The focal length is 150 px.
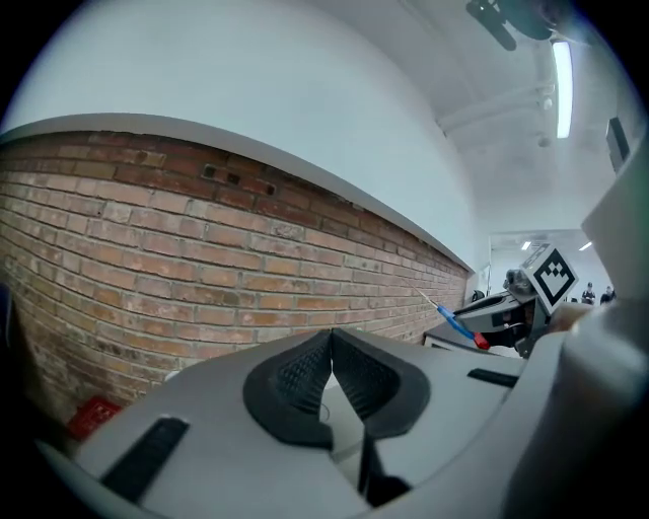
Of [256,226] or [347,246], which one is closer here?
[256,226]

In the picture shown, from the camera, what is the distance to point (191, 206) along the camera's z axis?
1.083 ft

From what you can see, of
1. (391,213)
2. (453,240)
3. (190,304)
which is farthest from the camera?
(453,240)

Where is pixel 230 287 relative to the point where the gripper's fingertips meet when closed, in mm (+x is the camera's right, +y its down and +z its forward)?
(-292, 33, 287)

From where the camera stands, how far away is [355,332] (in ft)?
0.322

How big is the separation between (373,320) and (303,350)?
743 mm

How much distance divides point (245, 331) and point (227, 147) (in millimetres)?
537

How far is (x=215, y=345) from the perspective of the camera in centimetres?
36.2

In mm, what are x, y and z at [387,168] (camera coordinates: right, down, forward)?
(242, -364, 551)

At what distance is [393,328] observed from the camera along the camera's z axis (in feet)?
2.746

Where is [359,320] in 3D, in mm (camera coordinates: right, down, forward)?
(144, 294, 674)

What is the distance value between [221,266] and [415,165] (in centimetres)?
98.5

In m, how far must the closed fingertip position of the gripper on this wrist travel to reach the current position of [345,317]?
0.558

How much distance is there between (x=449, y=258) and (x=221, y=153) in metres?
1.980

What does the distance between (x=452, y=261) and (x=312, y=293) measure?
1775 mm

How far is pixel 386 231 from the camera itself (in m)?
0.765

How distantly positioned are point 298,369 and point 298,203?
1.670ft

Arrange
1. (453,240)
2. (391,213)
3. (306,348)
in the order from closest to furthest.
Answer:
1. (306,348)
2. (391,213)
3. (453,240)

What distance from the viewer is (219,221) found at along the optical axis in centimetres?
37.6

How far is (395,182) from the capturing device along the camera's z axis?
58.0 cm

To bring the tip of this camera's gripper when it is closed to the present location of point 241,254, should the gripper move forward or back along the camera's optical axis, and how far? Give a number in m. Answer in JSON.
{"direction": "forward", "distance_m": 0.304}

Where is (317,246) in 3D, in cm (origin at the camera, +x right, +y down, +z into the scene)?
(-3.8, -3.9, 55.0)

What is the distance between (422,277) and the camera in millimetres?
1016

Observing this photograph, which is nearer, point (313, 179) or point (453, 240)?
point (313, 179)

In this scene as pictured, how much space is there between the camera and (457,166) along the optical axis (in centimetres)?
138.6

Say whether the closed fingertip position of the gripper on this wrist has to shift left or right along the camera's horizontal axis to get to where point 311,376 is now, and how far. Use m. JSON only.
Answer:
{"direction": "left", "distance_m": 0.018}

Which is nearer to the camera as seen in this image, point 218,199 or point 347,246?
point 218,199
